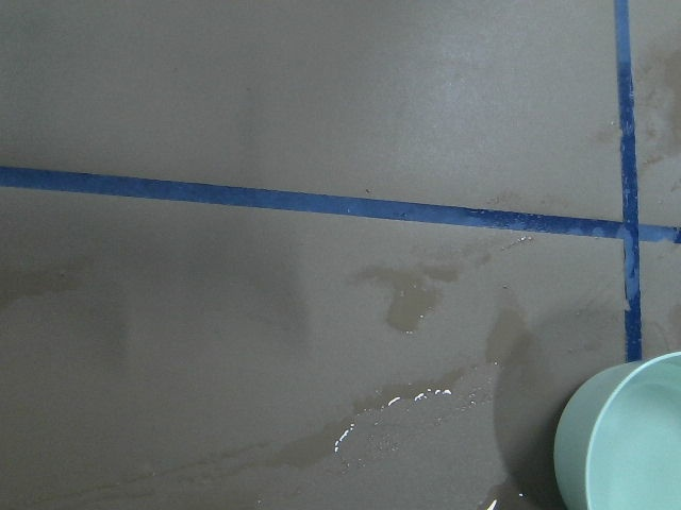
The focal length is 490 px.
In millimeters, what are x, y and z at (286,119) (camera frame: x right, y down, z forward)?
(-29, -73, 261)

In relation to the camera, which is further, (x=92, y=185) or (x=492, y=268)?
(x=492, y=268)

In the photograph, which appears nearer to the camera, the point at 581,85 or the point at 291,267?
the point at 291,267

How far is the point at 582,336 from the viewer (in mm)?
275

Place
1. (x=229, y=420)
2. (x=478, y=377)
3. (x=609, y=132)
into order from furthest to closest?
(x=609, y=132) → (x=478, y=377) → (x=229, y=420)

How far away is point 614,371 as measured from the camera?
9.88 inches

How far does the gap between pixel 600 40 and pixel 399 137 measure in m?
0.144

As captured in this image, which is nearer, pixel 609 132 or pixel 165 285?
pixel 165 285

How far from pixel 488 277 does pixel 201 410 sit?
16.3 cm

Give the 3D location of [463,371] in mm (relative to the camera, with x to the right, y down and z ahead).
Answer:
(65, 60, 262)

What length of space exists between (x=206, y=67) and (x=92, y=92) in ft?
0.190

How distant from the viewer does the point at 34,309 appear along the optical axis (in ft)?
0.758

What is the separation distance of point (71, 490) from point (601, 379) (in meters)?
0.261

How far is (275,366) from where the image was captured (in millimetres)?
246

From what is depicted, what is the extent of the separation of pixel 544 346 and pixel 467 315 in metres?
0.047

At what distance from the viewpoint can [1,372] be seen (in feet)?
0.741

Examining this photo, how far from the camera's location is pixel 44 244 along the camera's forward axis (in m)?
0.235

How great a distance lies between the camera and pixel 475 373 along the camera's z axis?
0.861ft

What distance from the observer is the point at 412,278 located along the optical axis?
0.861ft

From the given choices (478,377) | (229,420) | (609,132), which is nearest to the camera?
(229,420)

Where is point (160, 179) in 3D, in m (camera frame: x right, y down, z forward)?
(-0.090, -0.039, 0.247)

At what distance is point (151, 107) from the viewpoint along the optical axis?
250mm

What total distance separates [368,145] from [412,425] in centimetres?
14.9
